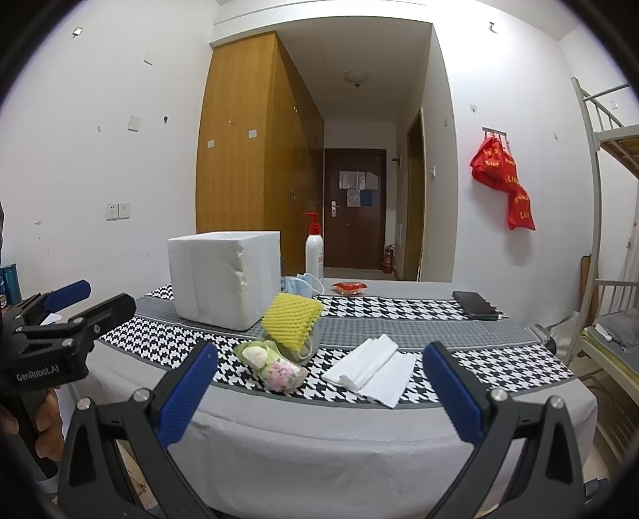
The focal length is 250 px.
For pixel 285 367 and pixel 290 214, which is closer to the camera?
pixel 285 367

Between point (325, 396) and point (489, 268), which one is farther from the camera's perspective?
point (489, 268)

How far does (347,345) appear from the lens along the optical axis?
14.76 inches

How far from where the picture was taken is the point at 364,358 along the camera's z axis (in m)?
0.310

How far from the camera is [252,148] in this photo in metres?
1.528

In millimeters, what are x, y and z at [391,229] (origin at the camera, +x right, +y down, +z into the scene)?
(1199, -705, 3943)

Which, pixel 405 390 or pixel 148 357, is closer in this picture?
pixel 405 390

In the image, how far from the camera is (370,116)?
3.366 m

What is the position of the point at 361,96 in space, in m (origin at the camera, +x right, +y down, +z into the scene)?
(0.559, -2.362, 2.634)

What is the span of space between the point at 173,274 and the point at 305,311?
0.939 feet

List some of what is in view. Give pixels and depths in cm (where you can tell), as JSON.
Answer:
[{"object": "black phone", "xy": [475, 305], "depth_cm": 48.0}, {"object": "yellow foam net", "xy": [293, 319]}, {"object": "pump bottle", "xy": [314, 255], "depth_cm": 58.1}, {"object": "red packet", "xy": [349, 287], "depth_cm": 60.0}, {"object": "white foam box", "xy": [223, 277], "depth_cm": 38.9}, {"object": "blue face mask", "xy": [299, 285], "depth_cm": 43.6}]

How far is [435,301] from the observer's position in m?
0.556

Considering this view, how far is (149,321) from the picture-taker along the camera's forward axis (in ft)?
1.370

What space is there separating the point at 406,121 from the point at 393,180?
121.3 cm

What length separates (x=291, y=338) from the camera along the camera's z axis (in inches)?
12.30

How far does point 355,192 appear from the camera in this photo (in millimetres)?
3909

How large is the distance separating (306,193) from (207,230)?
1.456 m

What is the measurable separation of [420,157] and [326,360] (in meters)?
2.956
